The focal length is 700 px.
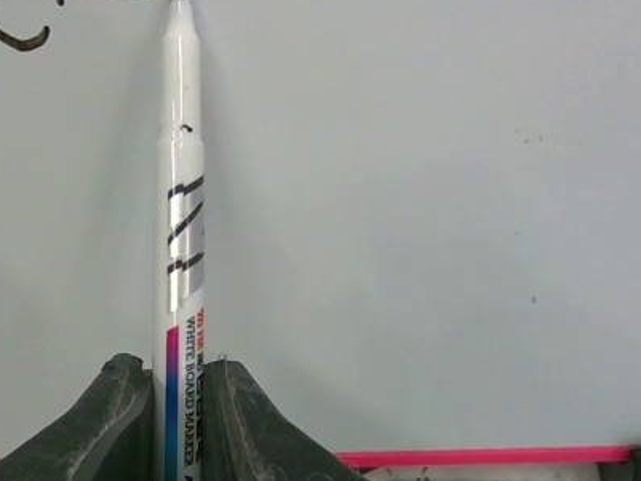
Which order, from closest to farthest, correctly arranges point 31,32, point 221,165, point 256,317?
point 31,32
point 221,165
point 256,317

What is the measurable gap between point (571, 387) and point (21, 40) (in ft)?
0.57

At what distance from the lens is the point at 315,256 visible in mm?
177

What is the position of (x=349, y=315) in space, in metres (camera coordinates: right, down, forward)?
(0.007, 0.020, 0.187)

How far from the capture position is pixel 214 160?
0.528ft

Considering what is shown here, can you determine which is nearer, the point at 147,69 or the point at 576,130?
the point at 147,69

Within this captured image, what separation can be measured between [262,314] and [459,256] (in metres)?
0.05

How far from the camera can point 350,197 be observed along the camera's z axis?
0.564 ft

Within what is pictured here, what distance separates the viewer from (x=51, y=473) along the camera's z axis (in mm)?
75

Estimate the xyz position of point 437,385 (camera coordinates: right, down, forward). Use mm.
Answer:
(32, 41, 203)

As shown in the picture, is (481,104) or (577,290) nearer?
(481,104)

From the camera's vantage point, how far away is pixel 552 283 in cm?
19.4

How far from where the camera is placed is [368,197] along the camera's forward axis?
17.3 centimetres

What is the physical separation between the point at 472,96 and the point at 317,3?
0.04 m

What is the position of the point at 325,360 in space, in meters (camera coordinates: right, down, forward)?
(0.001, 0.033, 0.192)

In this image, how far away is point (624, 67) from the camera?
0.17 meters

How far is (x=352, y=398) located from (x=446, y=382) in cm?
2.7

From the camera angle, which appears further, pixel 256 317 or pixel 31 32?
pixel 256 317

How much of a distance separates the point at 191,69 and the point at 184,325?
0.05 meters

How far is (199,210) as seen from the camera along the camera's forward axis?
0.14 meters

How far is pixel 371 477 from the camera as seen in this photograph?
0.24 m

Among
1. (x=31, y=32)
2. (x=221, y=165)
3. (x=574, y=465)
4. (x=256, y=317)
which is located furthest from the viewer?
(x=574, y=465)
